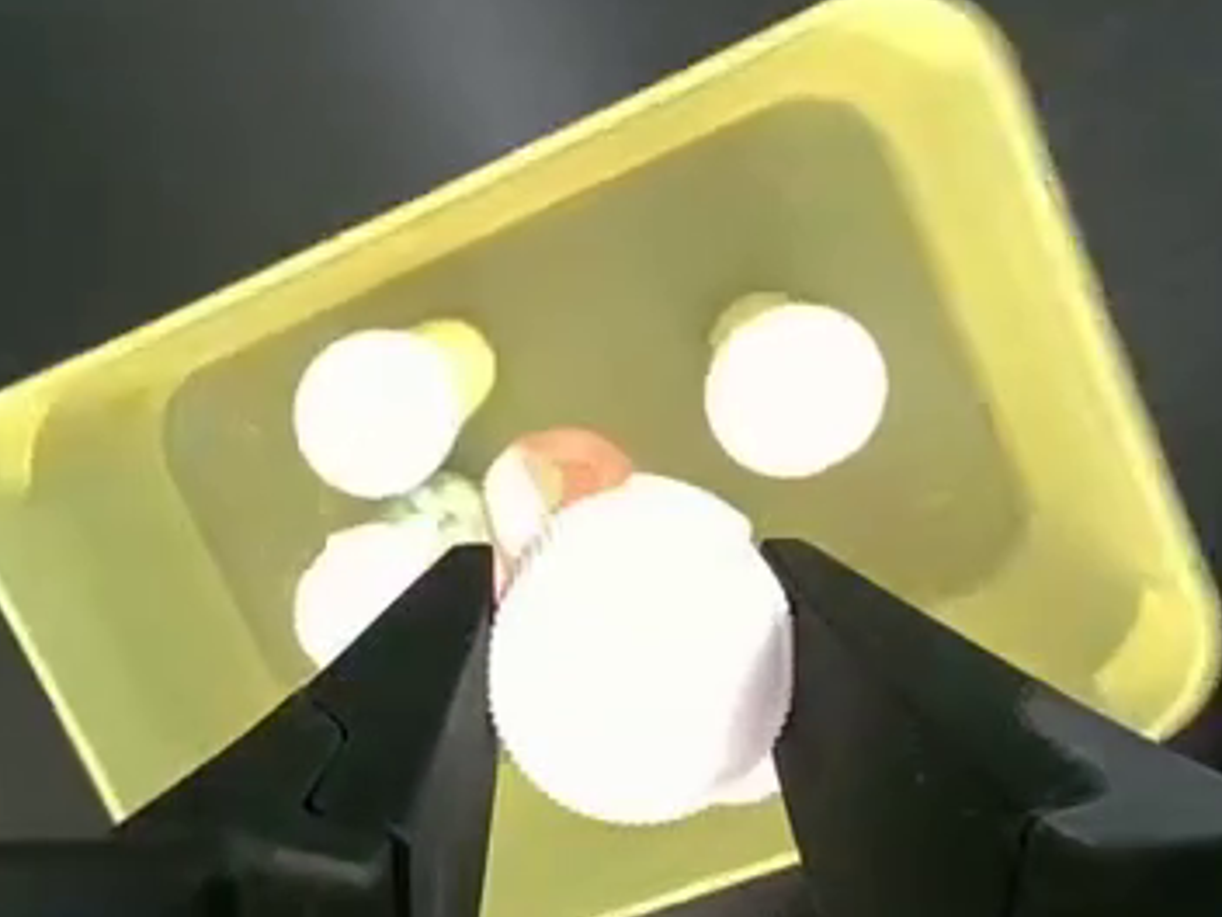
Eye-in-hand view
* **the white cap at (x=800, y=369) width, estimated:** 0.029 metres
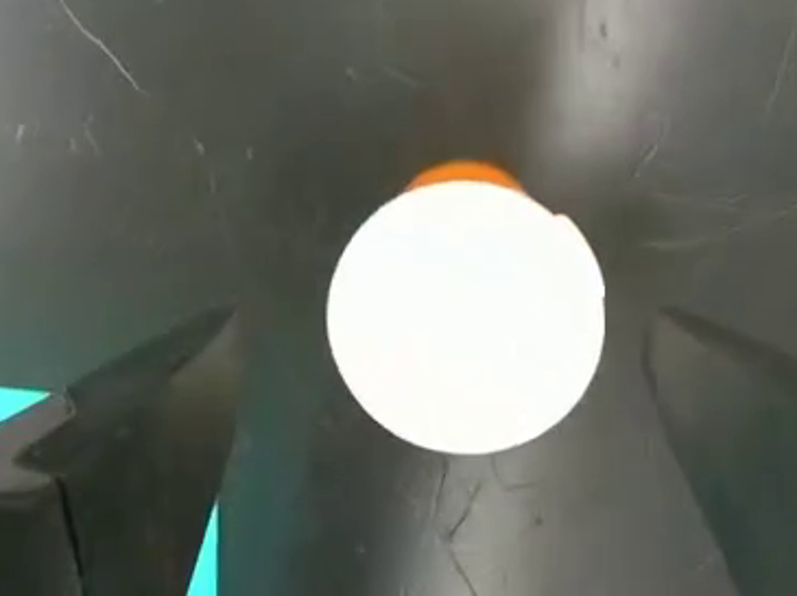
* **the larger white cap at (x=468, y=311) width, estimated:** 0.040 metres
